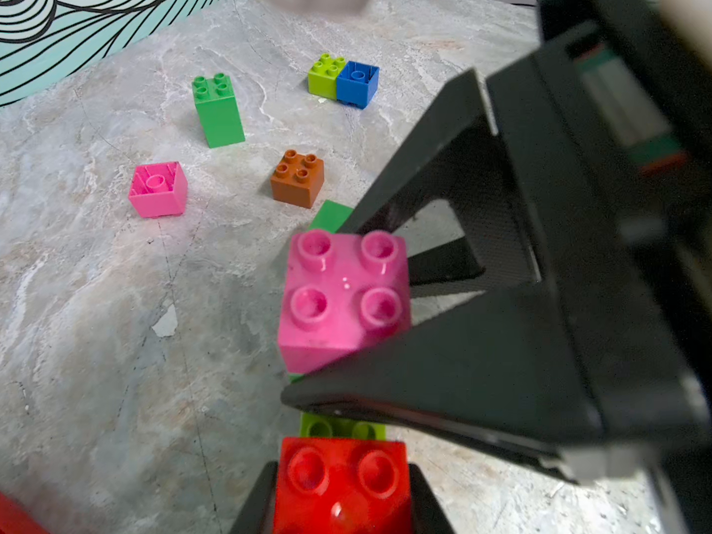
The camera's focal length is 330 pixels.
Measured point to point, pixel (381, 66) and the pink brick @ (343, 298) are thirty-eight centimetres apart.
Comparing pixel (325, 95) and the red brick @ (341, 511), the more distant object is pixel (325, 95).
Taking depth into account, pixel (338, 341) and the red brick @ (341, 511) are three centimetres apart.
